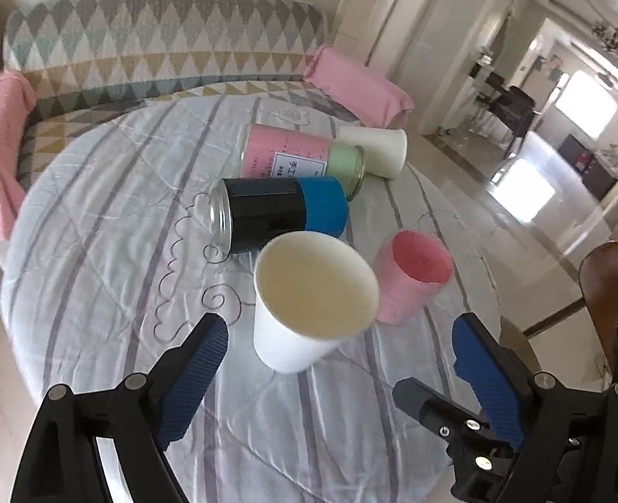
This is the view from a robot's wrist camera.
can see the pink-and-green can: true
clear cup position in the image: no clear cup visible
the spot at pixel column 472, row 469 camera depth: 8 centimetres
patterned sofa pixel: column 162, row 34
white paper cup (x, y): column 307, row 297
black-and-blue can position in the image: column 279, row 214
